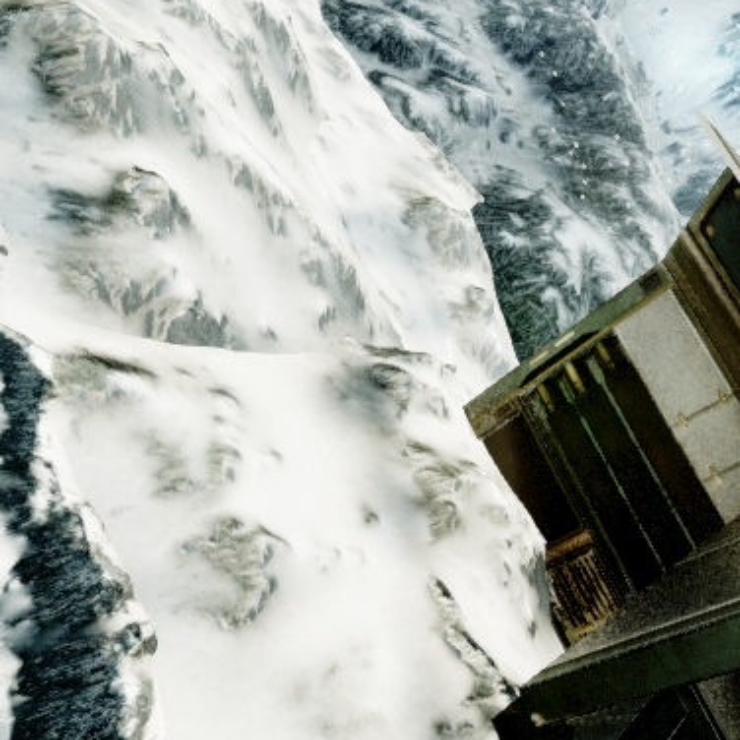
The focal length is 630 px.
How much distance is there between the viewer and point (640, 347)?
534 cm

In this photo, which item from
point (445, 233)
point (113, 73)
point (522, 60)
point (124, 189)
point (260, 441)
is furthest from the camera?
point (522, 60)

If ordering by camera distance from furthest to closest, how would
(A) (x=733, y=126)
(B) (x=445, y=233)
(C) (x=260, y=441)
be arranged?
(A) (x=733, y=126) → (B) (x=445, y=233) → (C) (x=260, y=441)

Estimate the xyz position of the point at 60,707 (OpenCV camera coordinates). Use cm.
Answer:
(-137, 153, 288)

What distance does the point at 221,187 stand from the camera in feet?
19.2

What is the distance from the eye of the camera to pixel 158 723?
3.14 meters

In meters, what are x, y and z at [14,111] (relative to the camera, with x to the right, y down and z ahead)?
(-2.34, -1.70, 4.89)

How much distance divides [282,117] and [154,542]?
5.97m

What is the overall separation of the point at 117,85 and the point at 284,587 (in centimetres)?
388

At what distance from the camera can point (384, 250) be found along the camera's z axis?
8.39 meters

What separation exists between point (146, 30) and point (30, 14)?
149 cm

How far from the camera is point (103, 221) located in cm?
471

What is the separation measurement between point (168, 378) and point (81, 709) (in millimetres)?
2127

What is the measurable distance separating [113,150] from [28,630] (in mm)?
3459

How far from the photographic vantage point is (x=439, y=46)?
12.8 metres

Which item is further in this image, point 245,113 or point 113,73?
point 245,113

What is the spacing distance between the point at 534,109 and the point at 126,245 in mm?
11345

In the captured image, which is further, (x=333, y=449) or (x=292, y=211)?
(x=292, y=211)

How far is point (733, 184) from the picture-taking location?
4.13 metres

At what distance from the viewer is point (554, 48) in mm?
14532

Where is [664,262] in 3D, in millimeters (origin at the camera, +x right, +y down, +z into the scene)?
(2517, -899, 5201)

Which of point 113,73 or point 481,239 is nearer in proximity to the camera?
point 113,73

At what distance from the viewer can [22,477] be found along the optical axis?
3.47 metres
